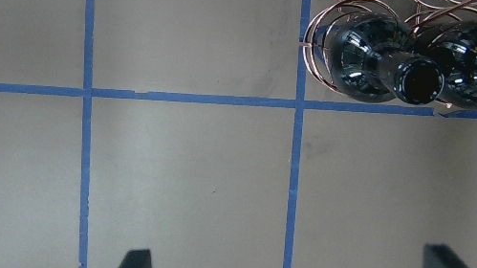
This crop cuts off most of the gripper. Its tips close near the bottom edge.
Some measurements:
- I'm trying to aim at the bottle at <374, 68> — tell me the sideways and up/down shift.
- 7.2 cm right, 6.2 cm up
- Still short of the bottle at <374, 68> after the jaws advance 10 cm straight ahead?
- yes
